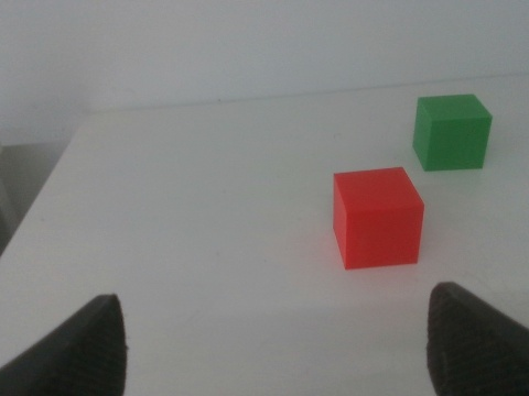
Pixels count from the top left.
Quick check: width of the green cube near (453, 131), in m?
0.066

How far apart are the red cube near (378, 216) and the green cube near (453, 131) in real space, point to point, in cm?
15.8

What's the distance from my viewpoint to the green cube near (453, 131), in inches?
16.8

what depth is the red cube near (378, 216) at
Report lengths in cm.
31.6

